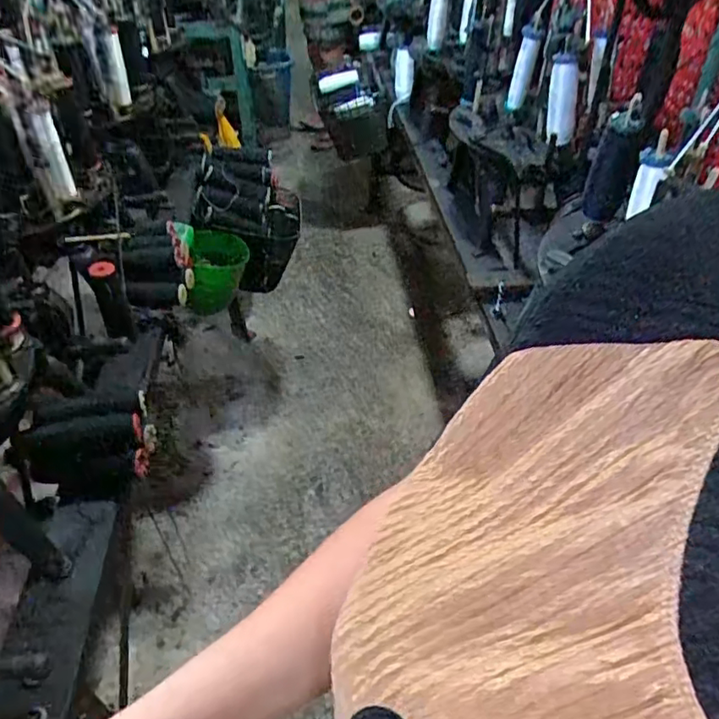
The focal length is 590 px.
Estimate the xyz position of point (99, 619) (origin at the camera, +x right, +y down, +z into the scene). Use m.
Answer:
(-0.562, 0.562, 1.282)

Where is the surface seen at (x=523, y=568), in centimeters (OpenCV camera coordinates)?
(6.0, 7.6, 21.6)

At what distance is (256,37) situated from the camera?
191.2 centimetres

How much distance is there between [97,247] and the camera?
1.049 meters

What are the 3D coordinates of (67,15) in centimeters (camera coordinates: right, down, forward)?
(-71.2, -83.7, 144.3)

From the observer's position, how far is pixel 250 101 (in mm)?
2629

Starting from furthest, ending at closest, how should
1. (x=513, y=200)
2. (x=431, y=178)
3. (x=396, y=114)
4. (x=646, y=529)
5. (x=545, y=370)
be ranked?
1. (x=396, y=114)
2. (x=431, y=178)
3. (x=513, y=200)
4. (x=545, y=370)
5. (x=646, y=529)

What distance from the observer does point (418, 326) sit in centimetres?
193.2

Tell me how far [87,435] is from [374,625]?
697 mm

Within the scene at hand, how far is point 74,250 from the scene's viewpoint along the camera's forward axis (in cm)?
101.5

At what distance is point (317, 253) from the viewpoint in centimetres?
209.9

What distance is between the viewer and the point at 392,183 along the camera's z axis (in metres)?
2.113

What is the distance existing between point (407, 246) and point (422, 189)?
0.237 m

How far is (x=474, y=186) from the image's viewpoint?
1364 millimetres

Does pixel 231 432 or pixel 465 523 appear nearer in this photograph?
pixel 465 523

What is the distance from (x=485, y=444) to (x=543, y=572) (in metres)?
0.074

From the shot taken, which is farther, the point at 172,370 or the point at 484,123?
the point at 172,370

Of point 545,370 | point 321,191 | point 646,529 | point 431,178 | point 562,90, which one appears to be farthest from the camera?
point 321,191

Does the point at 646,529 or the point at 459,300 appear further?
the point at 459,300

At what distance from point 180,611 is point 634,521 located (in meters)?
1.362

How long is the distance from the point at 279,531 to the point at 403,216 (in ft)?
4.306

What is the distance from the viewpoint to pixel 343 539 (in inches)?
15.72

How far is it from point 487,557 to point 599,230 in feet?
2.550
